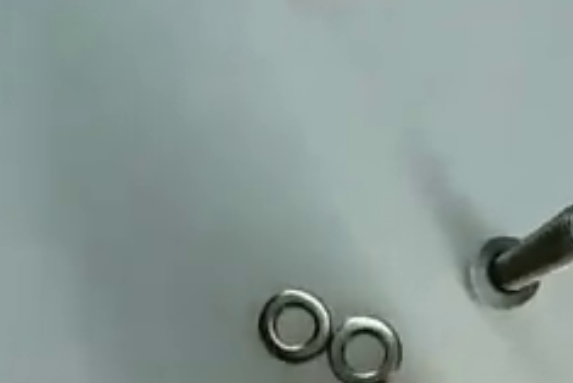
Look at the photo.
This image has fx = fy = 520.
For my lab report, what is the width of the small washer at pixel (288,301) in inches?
0.8 in

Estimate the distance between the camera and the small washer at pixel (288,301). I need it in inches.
5.4 in

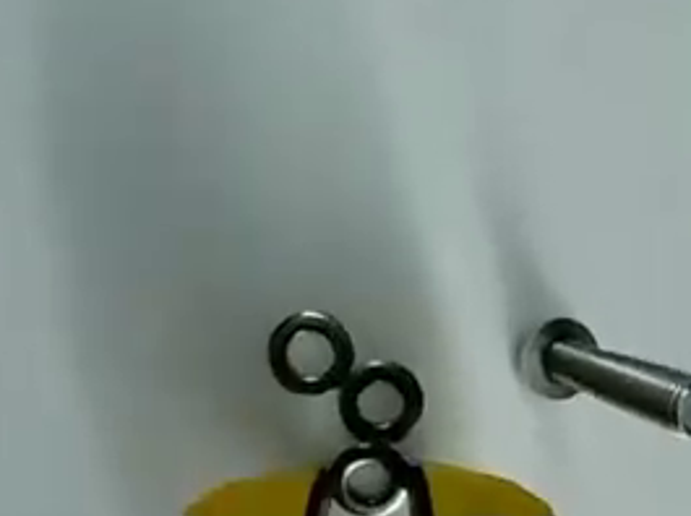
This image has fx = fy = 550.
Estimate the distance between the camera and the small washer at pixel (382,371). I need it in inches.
4.9 in

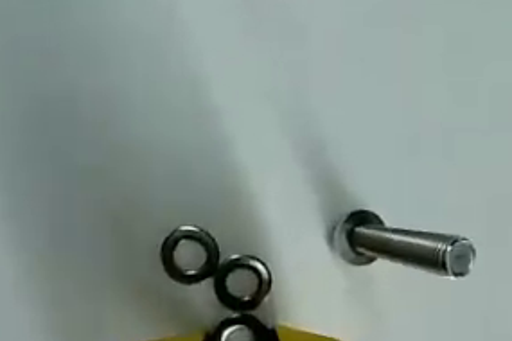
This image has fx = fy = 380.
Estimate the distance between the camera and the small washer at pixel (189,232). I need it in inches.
4.9 in

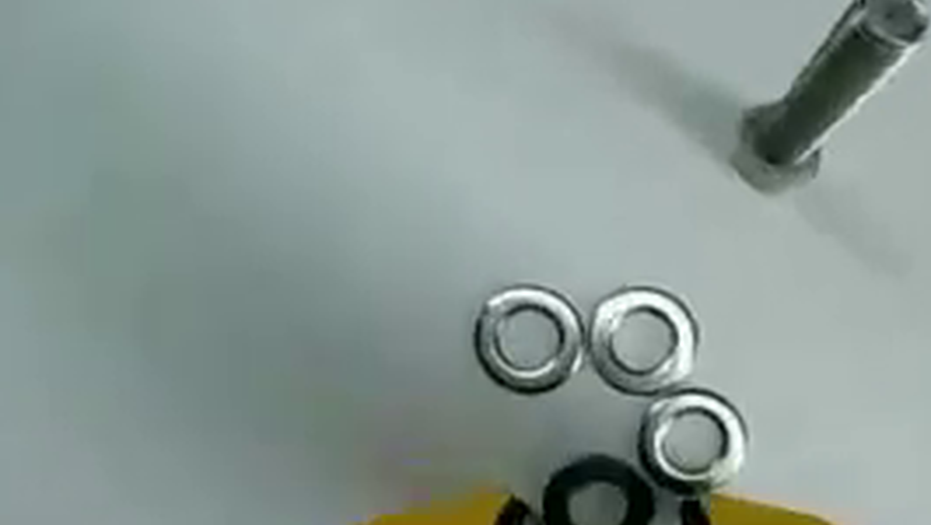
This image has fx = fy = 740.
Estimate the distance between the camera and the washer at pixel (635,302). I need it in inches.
5.2 in

